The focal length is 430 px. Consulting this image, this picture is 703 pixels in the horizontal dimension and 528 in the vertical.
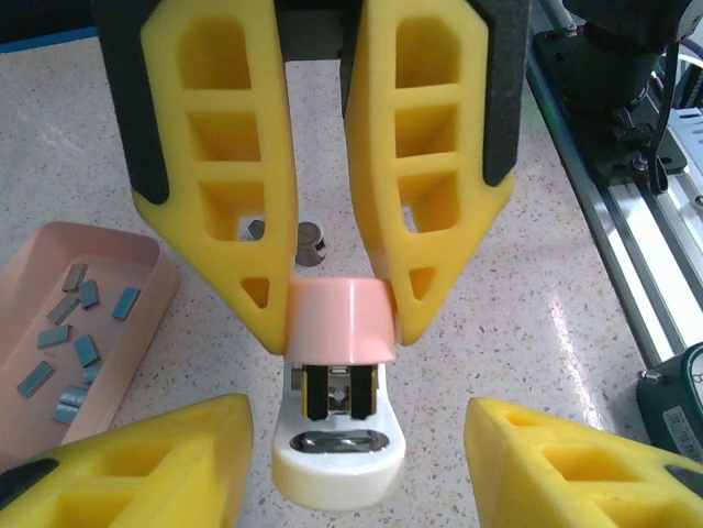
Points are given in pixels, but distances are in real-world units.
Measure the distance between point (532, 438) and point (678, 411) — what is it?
8.59 inches

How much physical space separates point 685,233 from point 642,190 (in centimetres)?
4.6

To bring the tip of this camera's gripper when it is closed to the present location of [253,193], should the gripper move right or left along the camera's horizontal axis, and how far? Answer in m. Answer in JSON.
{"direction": "left", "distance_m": 0.019}

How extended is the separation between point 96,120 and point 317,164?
0.287m

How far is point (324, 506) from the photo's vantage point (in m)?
0.075

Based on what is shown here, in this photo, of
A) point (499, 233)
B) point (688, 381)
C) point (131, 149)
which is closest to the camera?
point (131, 149)

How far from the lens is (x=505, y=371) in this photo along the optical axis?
0.939ft

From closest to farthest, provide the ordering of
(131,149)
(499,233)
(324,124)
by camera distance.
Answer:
1. (131,149)
2. (499,233)
3. (324,124)

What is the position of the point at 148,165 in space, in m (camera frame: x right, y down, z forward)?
(-0.032, -0.015, 0.067)

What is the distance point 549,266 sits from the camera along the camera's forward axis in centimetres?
31.9

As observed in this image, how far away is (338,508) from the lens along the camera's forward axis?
0.246 ft

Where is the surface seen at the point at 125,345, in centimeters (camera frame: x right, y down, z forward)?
(-16.0, 5.8, 30.1)

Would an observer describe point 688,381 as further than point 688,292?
No

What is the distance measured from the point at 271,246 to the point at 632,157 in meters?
0.374

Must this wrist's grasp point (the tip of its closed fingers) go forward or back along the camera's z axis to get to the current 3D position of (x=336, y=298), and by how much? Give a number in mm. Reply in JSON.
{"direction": "back", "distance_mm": 18}

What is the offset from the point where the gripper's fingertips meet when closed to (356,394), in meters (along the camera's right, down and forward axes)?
(0.000, -0.010, -0.014)

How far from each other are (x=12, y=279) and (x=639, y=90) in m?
0.541

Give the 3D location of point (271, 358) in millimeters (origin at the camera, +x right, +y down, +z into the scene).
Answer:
(-59, 70, 315)

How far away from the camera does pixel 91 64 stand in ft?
1.810

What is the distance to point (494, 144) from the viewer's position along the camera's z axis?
2.83 inches

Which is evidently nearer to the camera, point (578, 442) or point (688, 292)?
point (578, 442)

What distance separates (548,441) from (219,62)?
0.274 feet

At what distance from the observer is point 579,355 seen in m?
0.284

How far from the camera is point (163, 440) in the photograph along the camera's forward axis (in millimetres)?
70

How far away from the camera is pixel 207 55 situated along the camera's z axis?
0.226 feet

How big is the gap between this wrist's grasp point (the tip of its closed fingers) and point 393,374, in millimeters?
210

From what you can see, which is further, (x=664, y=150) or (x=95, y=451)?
(x=664, y=150)
